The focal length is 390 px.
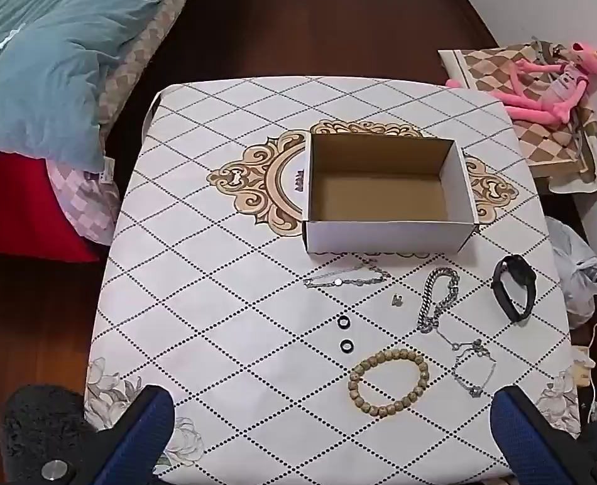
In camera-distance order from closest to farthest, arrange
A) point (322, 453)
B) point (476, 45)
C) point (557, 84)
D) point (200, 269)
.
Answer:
point (322, 453), point (200, 269), point (557, 84), point (476, 45)

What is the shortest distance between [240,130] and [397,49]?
3.693 feet

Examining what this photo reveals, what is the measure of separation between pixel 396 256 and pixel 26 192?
63.6 centimetres

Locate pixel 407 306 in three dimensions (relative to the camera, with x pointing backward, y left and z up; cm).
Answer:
(-40.3, -11.8, -6.9)

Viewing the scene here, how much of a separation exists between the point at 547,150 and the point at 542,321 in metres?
0.614

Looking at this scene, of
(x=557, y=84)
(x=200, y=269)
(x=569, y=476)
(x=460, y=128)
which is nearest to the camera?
(x=569, y=476)

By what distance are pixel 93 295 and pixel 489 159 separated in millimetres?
949

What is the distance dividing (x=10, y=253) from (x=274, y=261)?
756mm

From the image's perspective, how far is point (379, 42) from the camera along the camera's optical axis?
1.381 meters

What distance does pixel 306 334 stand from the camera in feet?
1.292

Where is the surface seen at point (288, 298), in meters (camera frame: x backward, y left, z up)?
(-0.414, 0.011, -0.060)

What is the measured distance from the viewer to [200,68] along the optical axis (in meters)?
1.327

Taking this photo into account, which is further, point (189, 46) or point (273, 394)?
point (189, 46)

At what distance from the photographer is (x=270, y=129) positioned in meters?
0.534

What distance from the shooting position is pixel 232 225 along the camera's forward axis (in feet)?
1.512

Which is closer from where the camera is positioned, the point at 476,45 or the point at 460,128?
the point at 460,128

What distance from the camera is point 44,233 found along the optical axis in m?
0.659

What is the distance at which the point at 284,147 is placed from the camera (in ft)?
1.691

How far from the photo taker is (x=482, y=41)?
1.361 meters

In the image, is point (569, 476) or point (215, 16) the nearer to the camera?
point (569, 476)

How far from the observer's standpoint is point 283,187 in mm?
483

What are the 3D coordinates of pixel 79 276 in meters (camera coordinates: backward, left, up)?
(-0.938, 0.606, -0.080)

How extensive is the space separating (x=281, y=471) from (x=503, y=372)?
0.844ft
